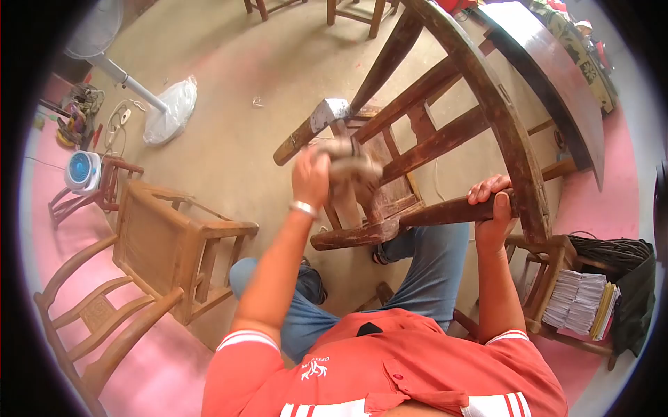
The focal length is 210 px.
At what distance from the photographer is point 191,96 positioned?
80.8cm

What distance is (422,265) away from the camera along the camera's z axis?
480mm

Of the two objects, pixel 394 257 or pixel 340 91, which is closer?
pixel 394 257

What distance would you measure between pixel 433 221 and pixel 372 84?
1.034ft

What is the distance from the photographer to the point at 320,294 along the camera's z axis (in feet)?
2.435

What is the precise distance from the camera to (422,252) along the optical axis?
49.1 centimetres

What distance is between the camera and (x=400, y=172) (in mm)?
366

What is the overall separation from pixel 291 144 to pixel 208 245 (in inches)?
15.33

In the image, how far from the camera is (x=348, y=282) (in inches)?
35.57

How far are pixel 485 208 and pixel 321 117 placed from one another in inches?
16.98

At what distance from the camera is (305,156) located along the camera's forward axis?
0.349 metres

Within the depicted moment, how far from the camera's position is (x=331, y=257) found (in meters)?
0.872

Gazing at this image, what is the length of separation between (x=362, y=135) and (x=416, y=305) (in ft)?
1.327

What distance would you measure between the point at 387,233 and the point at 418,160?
8.73 inches

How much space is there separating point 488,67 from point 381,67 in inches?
9.21

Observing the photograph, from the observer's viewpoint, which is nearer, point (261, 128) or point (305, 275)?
point (305, 275)

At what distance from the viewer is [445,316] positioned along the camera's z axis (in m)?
0.443

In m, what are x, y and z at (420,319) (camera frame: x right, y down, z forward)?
(0.167, 0.237, 0.419)

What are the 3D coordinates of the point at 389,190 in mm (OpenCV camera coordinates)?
(118, -63, 569)

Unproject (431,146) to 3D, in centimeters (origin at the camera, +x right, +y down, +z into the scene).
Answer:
(12.4, -9.9, 28.3)
